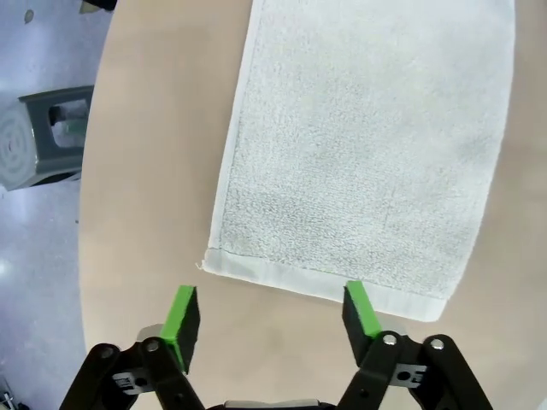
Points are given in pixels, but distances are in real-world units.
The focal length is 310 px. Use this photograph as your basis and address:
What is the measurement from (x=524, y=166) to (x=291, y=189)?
180 millimetres

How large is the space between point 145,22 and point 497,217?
0.960 feet

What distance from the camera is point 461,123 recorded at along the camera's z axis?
0.577ft

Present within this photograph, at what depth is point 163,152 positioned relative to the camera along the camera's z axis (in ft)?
0.661

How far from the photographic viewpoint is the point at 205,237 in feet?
0.707

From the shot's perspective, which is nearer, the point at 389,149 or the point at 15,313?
the point at 389,149

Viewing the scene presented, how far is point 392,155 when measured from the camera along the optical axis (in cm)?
18.7

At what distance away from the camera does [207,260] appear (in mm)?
220

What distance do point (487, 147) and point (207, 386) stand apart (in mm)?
313

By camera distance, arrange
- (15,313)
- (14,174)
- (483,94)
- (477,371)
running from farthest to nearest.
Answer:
(15,313)
(14,174)
(477,371)
(483,94)

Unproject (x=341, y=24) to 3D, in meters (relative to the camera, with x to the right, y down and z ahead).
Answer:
(0.043, -0.116, 0.167)

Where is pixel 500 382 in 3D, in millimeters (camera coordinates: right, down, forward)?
(252, 191, 236)

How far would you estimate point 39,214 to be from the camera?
1237 millimetres

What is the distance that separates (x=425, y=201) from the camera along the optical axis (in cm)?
19.3

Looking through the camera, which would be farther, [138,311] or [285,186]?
[138,311]

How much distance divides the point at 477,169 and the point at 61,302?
1.876m

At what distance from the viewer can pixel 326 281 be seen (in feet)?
0.709

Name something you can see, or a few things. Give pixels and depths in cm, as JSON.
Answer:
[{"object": "cream towel", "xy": [367, 154], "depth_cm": 18.9}, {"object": "dark stool", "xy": [50, 139], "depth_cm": 76.4}]
